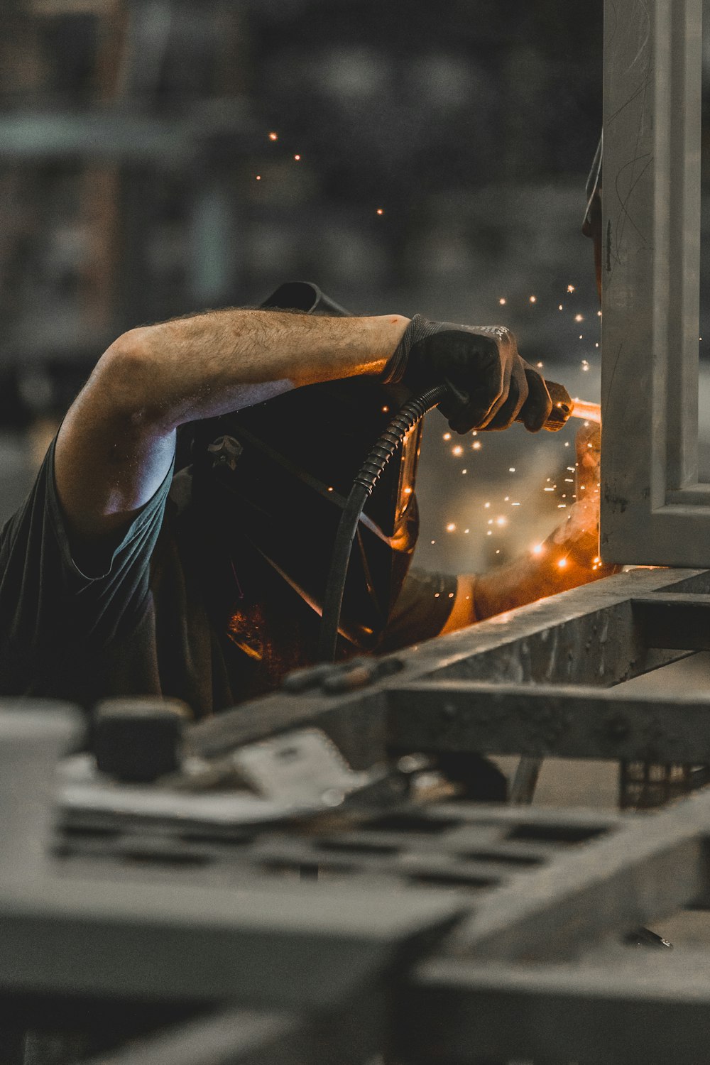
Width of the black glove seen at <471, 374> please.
0.1 meters wide.
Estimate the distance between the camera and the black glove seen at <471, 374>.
Around 1.7 meters.
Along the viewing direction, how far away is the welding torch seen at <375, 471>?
It's roughly 1.6 meters from the lens.
